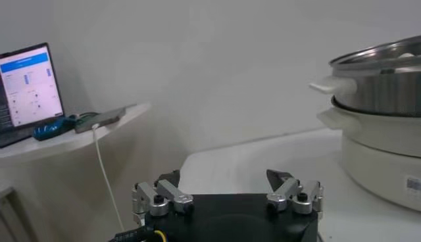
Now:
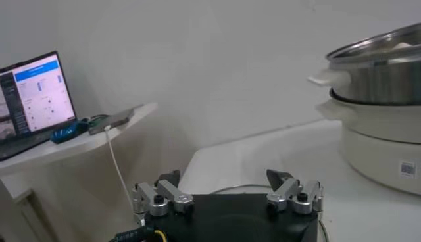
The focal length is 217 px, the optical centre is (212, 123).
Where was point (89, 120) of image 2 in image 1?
[77, 117]
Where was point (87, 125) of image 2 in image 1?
[75, 123]
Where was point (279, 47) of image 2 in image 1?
[279, 52]
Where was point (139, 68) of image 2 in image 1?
[134, 66]
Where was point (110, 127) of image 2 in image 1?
[98, 125]
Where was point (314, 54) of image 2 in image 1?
[314, 61]
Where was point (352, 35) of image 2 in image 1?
[353, 44]
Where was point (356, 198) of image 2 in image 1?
[356, 212]
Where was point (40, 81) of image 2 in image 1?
[27, 74]
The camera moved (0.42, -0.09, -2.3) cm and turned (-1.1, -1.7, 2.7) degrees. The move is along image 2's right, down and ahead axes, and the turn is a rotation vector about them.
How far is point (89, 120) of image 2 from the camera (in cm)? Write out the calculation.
Match in image 1: (77, 117)
Lens distortion: small
Corrected for the turn = (77, 117) rotated by (1.1, 1.7, -2.7) degrees = (85, 119)
Parallax in x = 85 − 89 = -4 px, too small to triangulate
Estimated depth ≈ 58.9 cm
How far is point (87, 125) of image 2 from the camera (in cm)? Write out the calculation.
Match in image 1: (75, 123)
Lens distortion: small
Corrected for the turn = (75, 123) rotated by (1.1, 1.7, -2.7) degrees = (84, 125)
Parallax in x = 84 − 87 = -3 px, too small to triangulate
Estimated depth ≈ 51.5 cm
